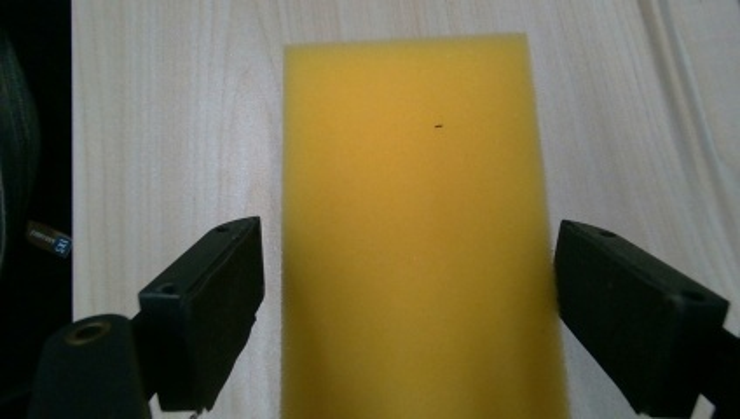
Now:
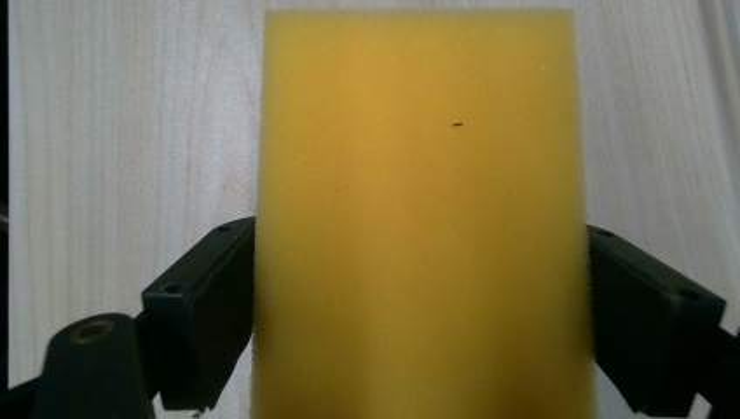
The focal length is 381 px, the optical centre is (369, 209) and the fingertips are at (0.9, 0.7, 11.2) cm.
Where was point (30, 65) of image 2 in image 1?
[90, 100]
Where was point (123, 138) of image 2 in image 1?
[165, 155]
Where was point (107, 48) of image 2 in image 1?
[151, 81]
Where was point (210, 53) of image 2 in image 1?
[235, 82]
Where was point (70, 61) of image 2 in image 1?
[122, 95]
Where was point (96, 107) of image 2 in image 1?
[143, 130]
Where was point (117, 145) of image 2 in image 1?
[160, 161]
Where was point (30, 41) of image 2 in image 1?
[90, 80]
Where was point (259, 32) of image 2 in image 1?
[276, 63]
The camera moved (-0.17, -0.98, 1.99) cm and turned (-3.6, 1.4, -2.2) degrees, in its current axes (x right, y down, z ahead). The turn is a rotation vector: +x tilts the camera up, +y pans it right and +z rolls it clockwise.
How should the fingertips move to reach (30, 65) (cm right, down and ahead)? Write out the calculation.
In image 1: (90, 100)
Lens distortion: small
Without the rotation = (90, 100) rotated by (3.6, -1.4, 2.2) degrees = (74, 60)
Shift in x = 74 - 30 = 44 px
Pixels from centre = 74 - 369 = -295 px
Depth = (focal length × move right - pixels from centre × move ahead) / shift = (381 × (-0.17) - (-295) × 1.99) / 44 = (-64.77 - (-587.05)) / 44 = 522.28 / 44 = 11.9 cm
Right of the camera = (x - centre x) × depth / focal length = (30 - 369) × 11.9 / 381 = -10.6 cm
Down from the camera = (y - centre y) × depth / focal length = (65 - 209) × 11.9 / 381 = -4.5 cm
Offset = (right, down, depth) - fingertips = (-10.6, -4.5, 11.9) - (0.9, 0.7, 11.2) = (-11.5, -5.2, 0.7) cm
Is that point where the fingertips would close? no
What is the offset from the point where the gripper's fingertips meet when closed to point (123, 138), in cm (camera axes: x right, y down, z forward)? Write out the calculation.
In image 1: (165, 155)
Lens distortion: small
Without the rotation = (165, 155) rotated by (3.6, -1.4, 2.2) degrees = (153, 121)
Shift in x = 153 - 123 = 30 px
Pixels from centre = 153 - 369 = -216 px
Depth = (focal length × move right - pixels from centre × move ahead) / shift = (381 × (-0.17) - (-216) × 1.99) / 30 = (-64.77 - (-429.84)) / 30 = 365.07 / 30 = 12.2 cm
Right of the camera = (x - centre x) × depth / focal length = (123 - 369) × 12.2 / 381 = -7.9 cm
Down from the camera = (y - centre y) × depth / focal length = (138 - 209) × 12.2 / 381 = -2.3 cm
Offset = (right, down, depth) - fingertips = (-7.9, -2.3, 12.2) - (0.9, 0.7, 11.2) = (-8.8, -3.0, 1.0) cm
Is that point where the fingertips would close? no
